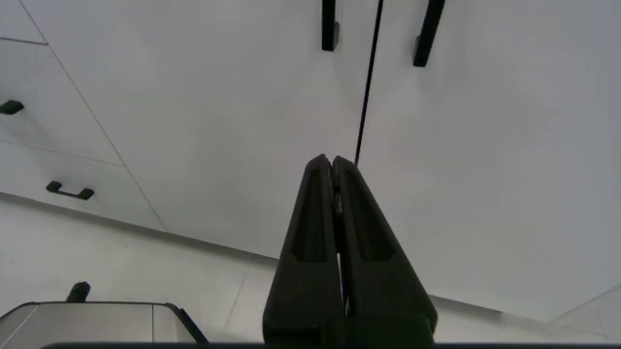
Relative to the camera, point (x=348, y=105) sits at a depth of 296 millimeters.
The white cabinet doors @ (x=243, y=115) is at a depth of 340 millimeters.
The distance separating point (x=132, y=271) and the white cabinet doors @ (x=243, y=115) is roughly 594 millimeters.
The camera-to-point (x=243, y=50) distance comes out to 276 millimeters.
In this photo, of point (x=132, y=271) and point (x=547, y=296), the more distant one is point (x=132, y=271).
